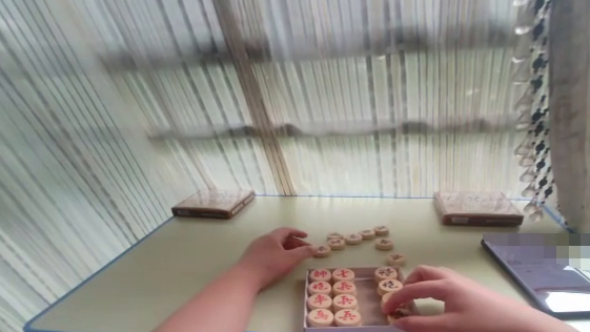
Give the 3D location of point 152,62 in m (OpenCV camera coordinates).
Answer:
(-0.211, -0.191, 0.590)

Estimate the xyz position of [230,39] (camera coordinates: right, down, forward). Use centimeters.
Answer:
(-8.8, -21.8, 55.5)

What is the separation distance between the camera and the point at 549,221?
479 millimetres

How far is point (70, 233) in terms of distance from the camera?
70.3 centimetres

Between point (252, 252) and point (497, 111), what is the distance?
454 mm

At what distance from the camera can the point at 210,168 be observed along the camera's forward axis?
69.1 centimetres

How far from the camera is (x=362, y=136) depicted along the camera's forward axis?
1.900 feet

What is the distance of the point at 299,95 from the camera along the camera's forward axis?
55.5 cm

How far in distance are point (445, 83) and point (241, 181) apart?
0.419 meters

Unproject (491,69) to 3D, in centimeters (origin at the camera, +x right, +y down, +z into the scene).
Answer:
(27.0, -16.4, 50.5)

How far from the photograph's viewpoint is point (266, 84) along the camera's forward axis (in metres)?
0.588

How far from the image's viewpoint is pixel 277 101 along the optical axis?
23.64 inches

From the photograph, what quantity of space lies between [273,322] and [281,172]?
417 mm

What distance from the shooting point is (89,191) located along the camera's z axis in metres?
0.642

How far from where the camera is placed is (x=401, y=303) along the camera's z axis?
0.899 feet

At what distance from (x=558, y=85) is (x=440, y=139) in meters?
0.186
